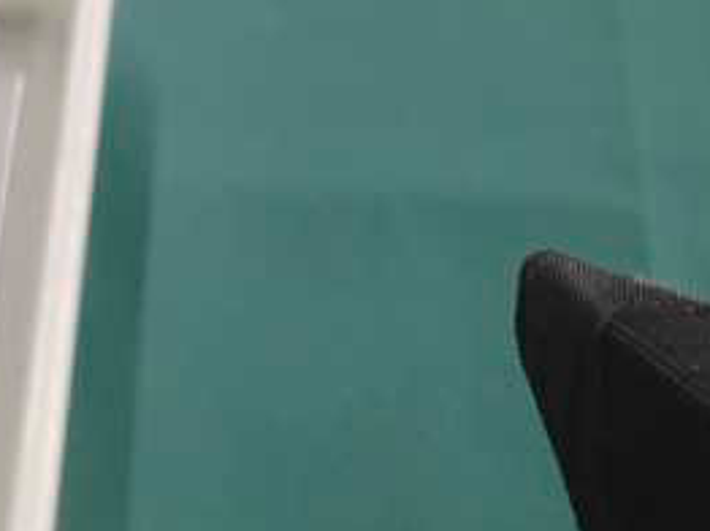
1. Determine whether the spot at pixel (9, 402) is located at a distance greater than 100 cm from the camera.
No
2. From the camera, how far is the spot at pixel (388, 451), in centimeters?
42.6 cm from the camera.
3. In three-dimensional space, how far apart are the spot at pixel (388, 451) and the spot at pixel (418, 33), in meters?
Roughly 0.149 m.
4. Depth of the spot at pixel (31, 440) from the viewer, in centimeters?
Around 37.1 cm.
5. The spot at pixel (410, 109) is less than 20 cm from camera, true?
No
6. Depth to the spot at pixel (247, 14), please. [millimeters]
Roughly 520 mm.
